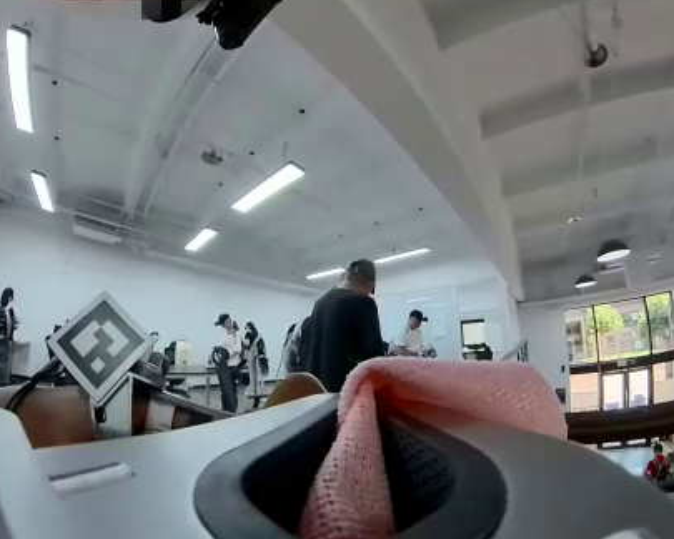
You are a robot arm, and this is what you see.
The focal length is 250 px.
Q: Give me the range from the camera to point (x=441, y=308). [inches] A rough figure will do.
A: 223 in
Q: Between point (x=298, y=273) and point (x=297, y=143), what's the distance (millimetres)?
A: 4465 mm
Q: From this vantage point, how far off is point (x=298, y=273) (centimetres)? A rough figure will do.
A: 742 cm
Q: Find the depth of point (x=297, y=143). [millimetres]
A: 3433 mm
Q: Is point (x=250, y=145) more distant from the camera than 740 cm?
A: no
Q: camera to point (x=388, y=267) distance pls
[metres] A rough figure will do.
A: 6.76 m
